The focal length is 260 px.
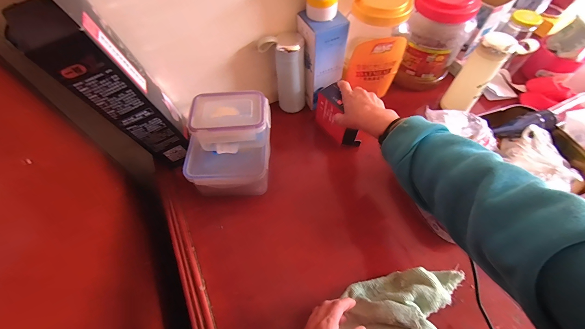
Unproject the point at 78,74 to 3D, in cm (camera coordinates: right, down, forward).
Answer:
(-26.6, -11.2, 32.0)

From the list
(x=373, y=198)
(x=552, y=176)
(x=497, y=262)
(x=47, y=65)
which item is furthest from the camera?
(x=373, y=198)

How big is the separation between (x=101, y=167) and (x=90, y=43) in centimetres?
21.6

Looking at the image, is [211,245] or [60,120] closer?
[60,120]

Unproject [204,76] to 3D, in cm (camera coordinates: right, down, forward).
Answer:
(-17.8, -18.0, 52.4)

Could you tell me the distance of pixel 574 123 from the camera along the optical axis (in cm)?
47.1

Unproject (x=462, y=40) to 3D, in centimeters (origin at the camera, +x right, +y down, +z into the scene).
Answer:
(36.2, -26.4, 54.7)

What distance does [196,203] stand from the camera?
1.643ft

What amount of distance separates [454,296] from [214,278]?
392 mm

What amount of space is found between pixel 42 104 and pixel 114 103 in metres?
0.087

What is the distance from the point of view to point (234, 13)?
1.613ft

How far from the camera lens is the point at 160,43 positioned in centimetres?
45.3

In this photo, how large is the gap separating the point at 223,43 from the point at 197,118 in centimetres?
19.2

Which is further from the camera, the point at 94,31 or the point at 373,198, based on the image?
the point at 373,198

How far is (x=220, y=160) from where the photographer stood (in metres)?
0.478

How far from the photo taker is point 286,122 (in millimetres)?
628

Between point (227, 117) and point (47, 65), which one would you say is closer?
point (47, 65)

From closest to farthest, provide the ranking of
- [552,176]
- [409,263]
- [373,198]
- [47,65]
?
[47,65] → [552,176] → [409,263] → [373,198]

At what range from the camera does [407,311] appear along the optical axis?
367mm

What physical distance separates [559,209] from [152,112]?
0.488m

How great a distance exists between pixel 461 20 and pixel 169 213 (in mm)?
684

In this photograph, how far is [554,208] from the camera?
201mm

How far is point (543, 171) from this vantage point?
16.15 inches
